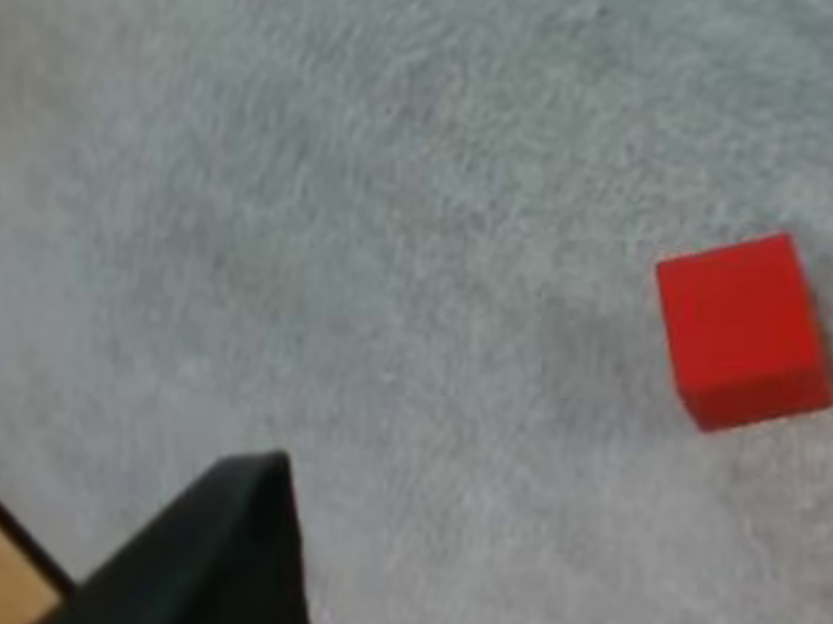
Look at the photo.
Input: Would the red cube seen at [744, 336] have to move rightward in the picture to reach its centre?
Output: No.
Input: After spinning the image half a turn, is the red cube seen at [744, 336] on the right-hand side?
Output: No.
